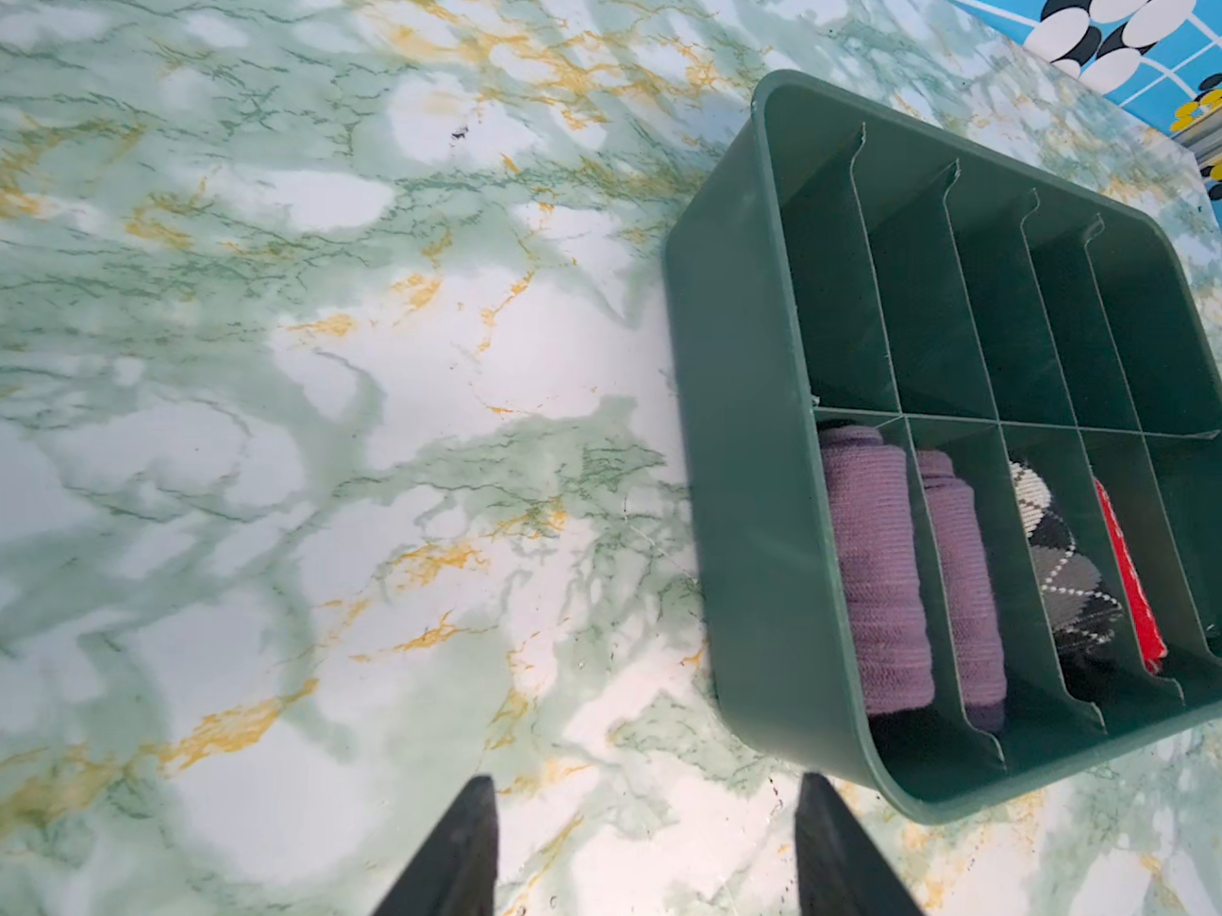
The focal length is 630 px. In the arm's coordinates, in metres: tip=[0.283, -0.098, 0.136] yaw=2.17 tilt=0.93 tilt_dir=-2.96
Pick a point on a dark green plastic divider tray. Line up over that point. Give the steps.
Dark green plastic divider tray: at (903, 285)
Where the gripper would land: (448, 750)
Offset right in the picture ≈ 0.185 m
Offset up in the picture ≈ 0.184 m
Picture right, in the arm's axes = (cos(yaw), sin(yaw)) = (cos(2.17), sin(2.17)) = (-0.564, 0.826)
Picture up, in the arm's axes = (-sin(yaw), cos(yaw)) = (-0.826, -0.564)
Move = offset right * picture right + offset up * picture up = 0.185 * (-0.564, 0.826) + 0.184 * (-0.826, -0.564) = (-0.256, 0.049) m
Goal = tip + move = (0.283, -0.098) + (-0.256, 0.049) = (0.027, -0.049) m
Length of the move = sqrt((-0.256)^2 + 0.049^2) = 0.261 m
Lined up already (within 0.02 m)? 0.261 >= 0.02, so no
